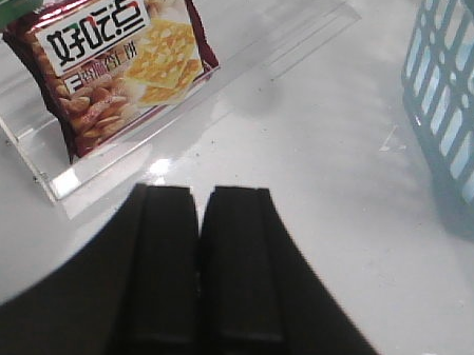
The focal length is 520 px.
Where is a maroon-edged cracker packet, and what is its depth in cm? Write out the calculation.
Location: (115, 51)
Opposite edges: (41, 92), (194, 9)
Apparent size = √((194 − 41)² + (92 − 9)²) = 174 px
Real size ≈ 13.5 cm
Distance = focal length × real size / apparent size = 520 × 13.5 / 174 = 40.3 cm
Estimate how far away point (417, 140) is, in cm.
41.7
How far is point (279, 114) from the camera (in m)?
0.439
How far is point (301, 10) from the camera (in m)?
0.518
